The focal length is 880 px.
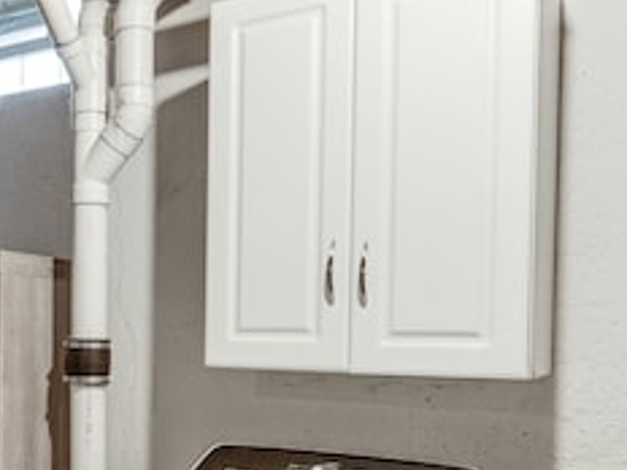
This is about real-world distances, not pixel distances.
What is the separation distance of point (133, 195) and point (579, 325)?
41.7 inches

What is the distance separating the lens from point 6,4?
286 centimetres

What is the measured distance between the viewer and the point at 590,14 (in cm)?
191

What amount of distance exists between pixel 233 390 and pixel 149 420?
25cm

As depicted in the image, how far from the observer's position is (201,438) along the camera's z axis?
2102 mm

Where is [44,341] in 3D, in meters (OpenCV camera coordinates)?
(-0.68, 0.27, 2.18)

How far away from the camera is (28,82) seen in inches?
111

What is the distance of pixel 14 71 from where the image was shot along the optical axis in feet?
9.37

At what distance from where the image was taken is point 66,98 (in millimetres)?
2640

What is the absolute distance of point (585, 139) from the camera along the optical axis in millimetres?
1882

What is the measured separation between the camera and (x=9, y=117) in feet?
8.89

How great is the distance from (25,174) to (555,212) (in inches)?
60.9

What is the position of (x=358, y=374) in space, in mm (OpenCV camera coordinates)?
(82, 283, 1836)

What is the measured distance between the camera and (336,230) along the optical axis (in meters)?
1.75

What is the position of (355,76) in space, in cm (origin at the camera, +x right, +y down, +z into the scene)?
(6, -29, 176)

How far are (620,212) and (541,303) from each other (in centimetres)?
25
